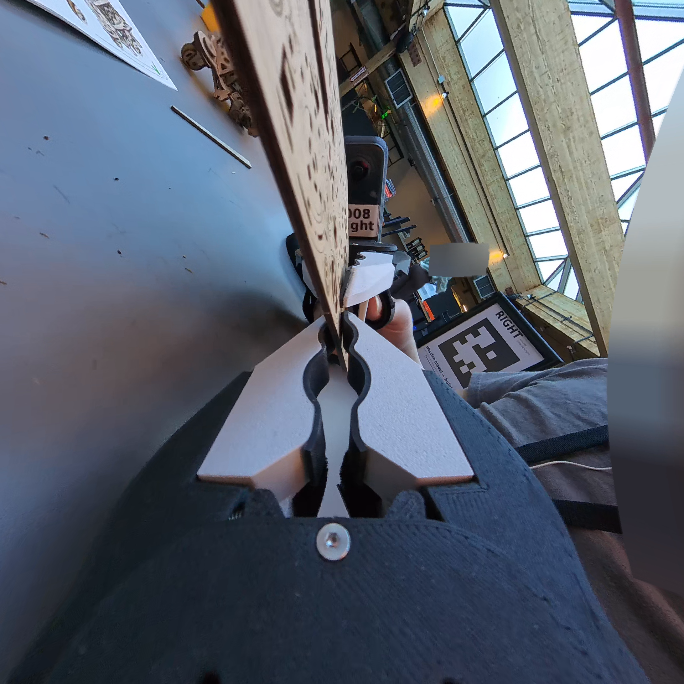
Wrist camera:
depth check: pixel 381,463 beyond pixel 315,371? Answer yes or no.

No.

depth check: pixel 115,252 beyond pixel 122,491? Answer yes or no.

Yes.

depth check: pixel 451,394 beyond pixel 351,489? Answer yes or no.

No.

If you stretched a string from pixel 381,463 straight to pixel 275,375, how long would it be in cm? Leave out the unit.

4.4

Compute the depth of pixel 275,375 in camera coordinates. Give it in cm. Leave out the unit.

9.4

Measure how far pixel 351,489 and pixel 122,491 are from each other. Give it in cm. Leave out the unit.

14.6

